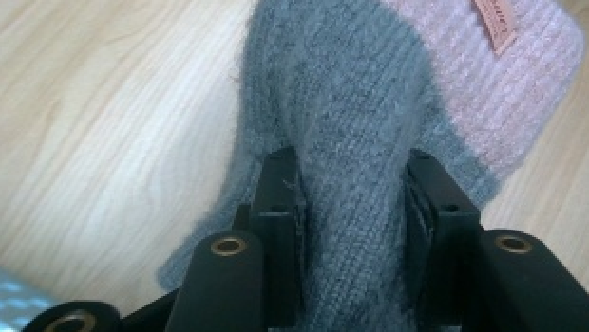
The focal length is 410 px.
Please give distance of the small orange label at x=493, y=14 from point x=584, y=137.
Approximately 17.7 cm
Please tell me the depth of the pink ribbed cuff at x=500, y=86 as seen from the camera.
Approximately 11.3 cm
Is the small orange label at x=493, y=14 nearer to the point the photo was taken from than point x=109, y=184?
Yes
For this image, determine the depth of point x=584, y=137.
Approximately 23.7 cm
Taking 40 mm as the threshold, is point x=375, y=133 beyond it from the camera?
Yes
